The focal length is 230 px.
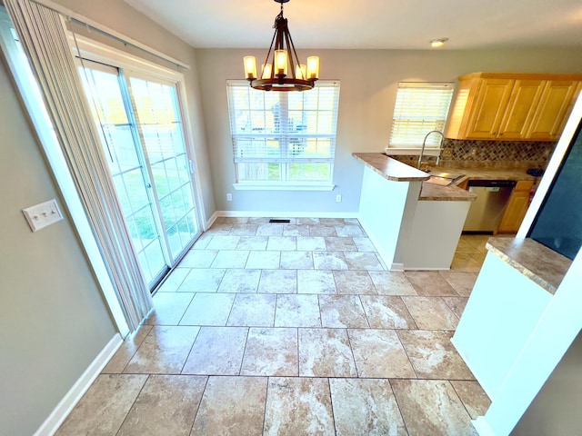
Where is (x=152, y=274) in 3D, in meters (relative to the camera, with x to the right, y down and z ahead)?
(-1.43, 0.58, 2.37)

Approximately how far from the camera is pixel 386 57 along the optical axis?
3.08m

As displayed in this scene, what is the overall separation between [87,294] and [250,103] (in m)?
2.92

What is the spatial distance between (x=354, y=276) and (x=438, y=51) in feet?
10.3

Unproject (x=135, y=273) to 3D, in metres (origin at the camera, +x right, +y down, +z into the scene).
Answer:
(-1.21, 0.43, 1.78)

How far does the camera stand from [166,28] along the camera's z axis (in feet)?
7.68

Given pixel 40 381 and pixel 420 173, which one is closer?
pixel 40 381

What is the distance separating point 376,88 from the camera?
323 cm

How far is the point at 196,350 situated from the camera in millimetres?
1714

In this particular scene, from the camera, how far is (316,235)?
3.37 meters

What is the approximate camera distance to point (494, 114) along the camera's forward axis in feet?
9.96

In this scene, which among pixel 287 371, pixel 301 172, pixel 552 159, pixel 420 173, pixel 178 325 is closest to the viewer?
pixel 552 159

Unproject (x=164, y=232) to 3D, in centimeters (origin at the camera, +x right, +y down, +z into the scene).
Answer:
(-135, 16, 246)

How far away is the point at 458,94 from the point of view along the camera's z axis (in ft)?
10.5

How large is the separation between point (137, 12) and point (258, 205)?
2.62 m

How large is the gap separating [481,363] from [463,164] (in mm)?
3036

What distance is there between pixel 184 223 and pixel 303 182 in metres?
1.90

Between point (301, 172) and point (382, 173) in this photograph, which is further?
point (301, 172)

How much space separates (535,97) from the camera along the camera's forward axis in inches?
115

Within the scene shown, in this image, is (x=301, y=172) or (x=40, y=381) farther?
(x=301, y=172)

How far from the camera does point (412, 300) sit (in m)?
2.19

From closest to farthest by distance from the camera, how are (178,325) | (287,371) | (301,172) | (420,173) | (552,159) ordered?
(552,159)
(287,371)
(178,325)
(420,173)
(301,172)

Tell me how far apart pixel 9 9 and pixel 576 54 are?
211 inches
